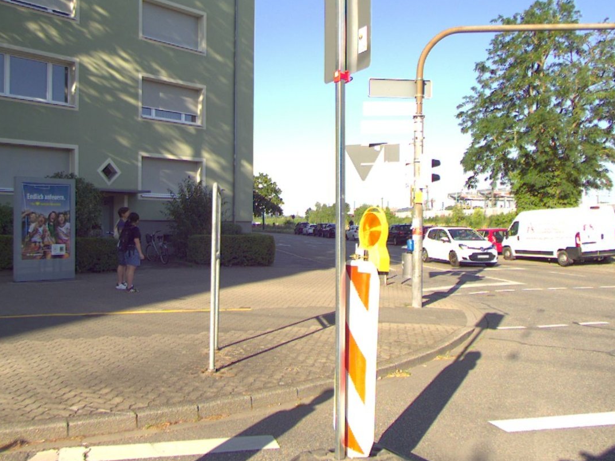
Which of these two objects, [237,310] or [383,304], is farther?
[383,304]

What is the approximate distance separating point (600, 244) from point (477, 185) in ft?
54.4

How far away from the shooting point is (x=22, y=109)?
1740cm

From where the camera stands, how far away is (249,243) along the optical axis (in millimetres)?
19932

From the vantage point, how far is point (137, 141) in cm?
2052

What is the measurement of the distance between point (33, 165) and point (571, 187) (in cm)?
3152

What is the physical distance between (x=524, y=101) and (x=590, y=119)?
6616 mm

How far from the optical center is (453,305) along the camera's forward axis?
11.5 metres

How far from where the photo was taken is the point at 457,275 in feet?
57.9

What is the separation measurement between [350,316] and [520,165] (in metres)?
38.3

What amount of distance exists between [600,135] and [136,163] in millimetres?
28554

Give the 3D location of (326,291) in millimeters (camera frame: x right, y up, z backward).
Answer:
(393, -1292, -12689)

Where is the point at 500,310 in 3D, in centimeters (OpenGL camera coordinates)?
(349, -141, -1086)

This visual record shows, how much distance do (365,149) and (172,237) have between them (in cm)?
996

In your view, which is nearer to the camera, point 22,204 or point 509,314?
point 509,314

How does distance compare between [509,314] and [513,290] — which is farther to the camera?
[513,290]

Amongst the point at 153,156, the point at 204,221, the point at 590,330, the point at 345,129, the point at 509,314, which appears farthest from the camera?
the point at 153,156

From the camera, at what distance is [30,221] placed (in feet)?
40.6

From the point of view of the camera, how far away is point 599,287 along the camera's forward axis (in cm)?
1444

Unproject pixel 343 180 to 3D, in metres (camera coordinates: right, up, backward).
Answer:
(0.20, 0.29, -3.37)

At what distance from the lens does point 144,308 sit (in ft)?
30.6

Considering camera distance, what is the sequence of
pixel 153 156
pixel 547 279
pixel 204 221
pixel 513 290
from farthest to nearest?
pixel 153 156, pixel 204 221, pixel 547 279, pixel 513 290

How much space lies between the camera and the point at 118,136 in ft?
65.5
